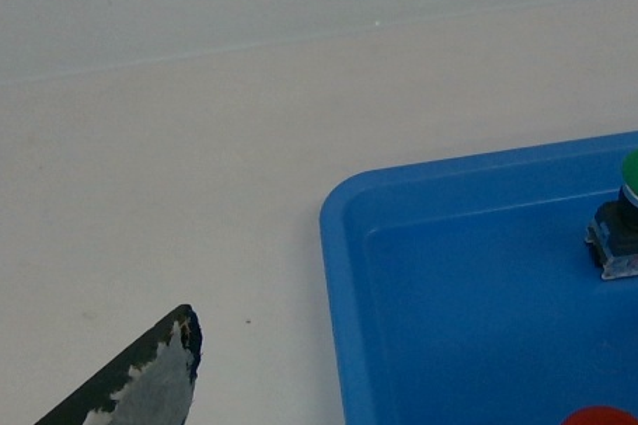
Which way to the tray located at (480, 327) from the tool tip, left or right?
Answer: Right.
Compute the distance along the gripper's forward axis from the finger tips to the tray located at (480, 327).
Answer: 151 mm.
